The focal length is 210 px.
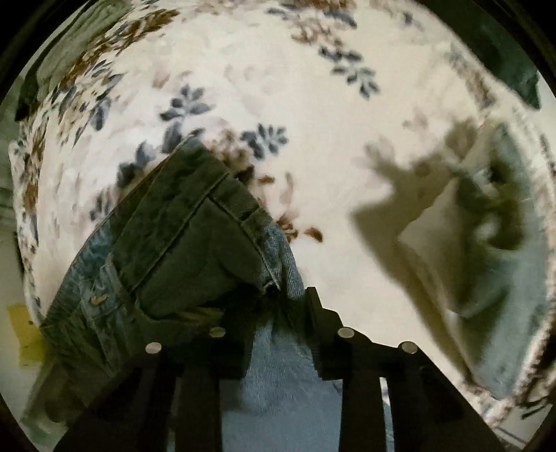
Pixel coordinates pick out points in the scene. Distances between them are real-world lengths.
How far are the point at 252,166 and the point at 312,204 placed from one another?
4.7 cm

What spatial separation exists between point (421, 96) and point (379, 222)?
0.513 ft

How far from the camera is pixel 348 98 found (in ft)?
0.46

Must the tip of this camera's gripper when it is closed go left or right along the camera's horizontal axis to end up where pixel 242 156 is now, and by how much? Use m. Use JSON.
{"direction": "left", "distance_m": 0.025}

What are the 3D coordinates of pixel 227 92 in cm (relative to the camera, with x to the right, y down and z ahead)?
(-4.1, -11.1, 13.2)

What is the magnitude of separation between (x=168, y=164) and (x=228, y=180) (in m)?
0.05

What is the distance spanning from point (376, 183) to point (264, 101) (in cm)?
10.1

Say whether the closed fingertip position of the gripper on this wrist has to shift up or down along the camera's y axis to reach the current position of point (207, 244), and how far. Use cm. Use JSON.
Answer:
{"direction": "up", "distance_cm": 3.0}

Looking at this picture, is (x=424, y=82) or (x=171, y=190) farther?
(x=424, y=82)

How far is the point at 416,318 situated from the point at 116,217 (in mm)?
242

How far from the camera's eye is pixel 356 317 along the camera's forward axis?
13.2 cm

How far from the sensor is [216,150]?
0.431 ft

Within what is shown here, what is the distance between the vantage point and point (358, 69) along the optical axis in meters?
0.14

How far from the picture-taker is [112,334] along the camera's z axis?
11.9 centimetres

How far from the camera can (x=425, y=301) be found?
13.6 cm

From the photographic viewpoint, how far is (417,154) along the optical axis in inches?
5.61

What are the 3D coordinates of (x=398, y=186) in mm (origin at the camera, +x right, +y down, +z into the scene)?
(88, -38, 139)

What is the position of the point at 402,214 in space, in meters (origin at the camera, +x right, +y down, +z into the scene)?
(0.090, -0.017, 0.138)

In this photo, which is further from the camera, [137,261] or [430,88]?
[430,88]

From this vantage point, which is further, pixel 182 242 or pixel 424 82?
pixel 424 82

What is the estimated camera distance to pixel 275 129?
134 mm

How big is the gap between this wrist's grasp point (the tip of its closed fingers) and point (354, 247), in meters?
0.06

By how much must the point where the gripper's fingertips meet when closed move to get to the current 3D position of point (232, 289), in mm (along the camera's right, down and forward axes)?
(-28, -4, -8)

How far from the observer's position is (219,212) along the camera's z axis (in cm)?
12.3

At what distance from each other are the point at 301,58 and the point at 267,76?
0.04 m
